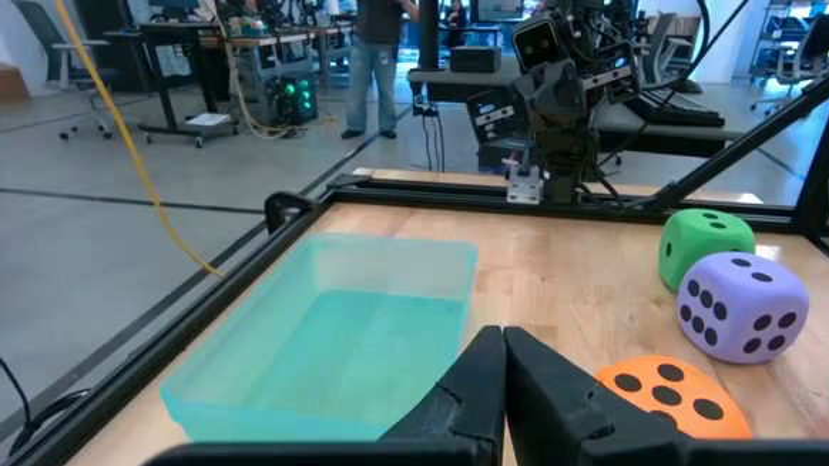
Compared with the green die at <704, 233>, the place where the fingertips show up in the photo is lower.
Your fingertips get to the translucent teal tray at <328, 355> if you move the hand 5.2 in left, 6.7 in down and 10.6 in forward.
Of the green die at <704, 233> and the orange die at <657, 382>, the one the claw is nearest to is the orange die.
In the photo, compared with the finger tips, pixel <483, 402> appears lower.
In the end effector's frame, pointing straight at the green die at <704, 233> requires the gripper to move down.
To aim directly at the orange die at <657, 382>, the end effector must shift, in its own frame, down.
